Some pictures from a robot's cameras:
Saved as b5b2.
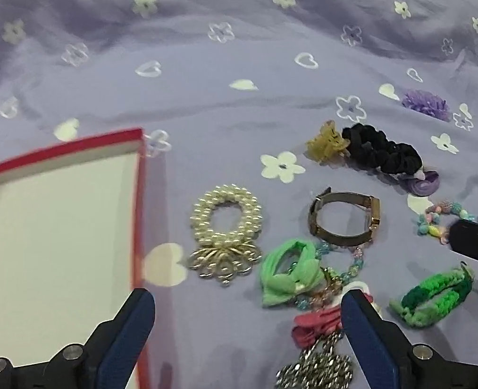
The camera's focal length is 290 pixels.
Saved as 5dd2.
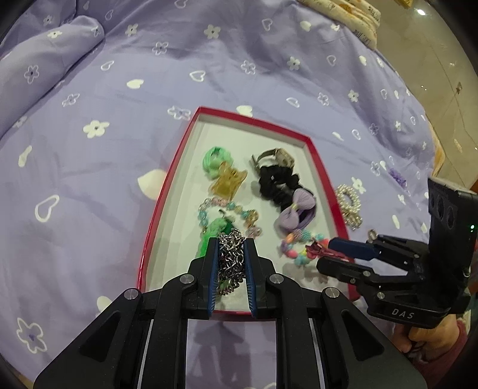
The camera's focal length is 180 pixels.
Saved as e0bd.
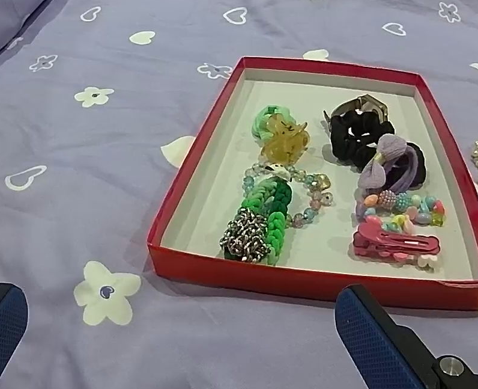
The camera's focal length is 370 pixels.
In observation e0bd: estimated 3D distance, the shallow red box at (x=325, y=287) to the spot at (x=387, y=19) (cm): 47.2
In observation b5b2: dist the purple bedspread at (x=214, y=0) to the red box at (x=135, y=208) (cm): 41.4
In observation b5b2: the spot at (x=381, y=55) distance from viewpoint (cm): 47.4
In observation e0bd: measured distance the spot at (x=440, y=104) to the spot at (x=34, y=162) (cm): 43.1
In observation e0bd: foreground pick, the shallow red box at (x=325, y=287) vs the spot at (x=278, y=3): shallow red box at (x=325, y=287)
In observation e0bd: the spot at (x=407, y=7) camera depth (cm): 50.8
